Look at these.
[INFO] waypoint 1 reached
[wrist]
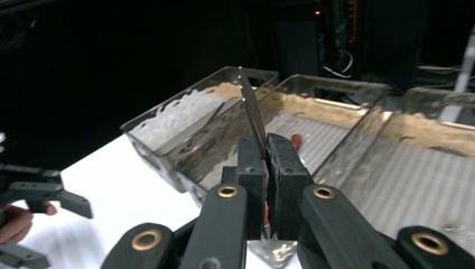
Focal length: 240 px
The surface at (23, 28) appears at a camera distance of 74 cm.
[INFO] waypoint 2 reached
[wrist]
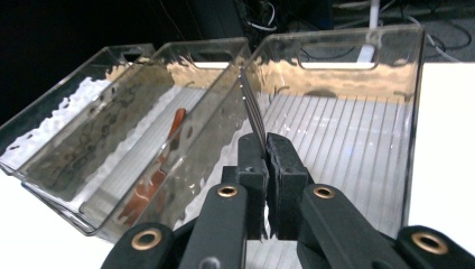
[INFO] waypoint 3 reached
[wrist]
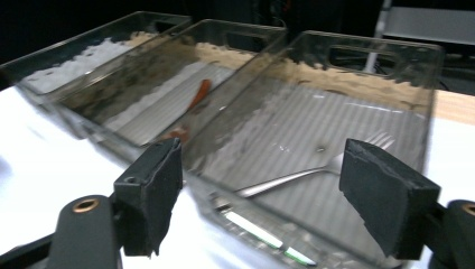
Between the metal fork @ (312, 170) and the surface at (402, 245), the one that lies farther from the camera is the metal fork @ (312, 170).
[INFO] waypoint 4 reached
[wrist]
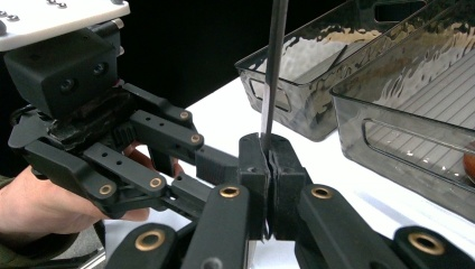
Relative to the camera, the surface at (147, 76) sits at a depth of 70 cm.
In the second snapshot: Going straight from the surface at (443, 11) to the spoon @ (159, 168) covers 178 cm.
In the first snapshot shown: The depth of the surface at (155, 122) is 47 cm.
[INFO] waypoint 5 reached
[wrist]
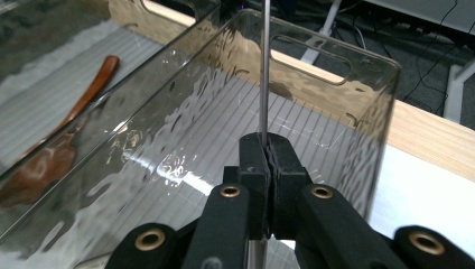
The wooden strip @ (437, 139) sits 27 cm from the camera.
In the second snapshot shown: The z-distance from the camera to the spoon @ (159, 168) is 21 cm.
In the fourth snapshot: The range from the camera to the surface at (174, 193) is 12 cm.
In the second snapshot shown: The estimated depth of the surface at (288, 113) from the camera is 30 cm.
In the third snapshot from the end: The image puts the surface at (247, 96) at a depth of 25 cm.
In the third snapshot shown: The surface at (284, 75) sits 31 cm from the camera.
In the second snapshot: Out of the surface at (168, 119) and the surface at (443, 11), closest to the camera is the surface at (168, 119).
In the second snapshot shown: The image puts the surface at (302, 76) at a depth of 30 cm.
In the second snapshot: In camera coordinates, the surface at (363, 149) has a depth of 23 cm.
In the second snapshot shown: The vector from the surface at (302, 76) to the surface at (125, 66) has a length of 37 cm.
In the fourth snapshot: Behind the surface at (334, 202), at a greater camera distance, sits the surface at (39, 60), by 5 cm.
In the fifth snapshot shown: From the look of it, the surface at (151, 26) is 31 cm from the camera.
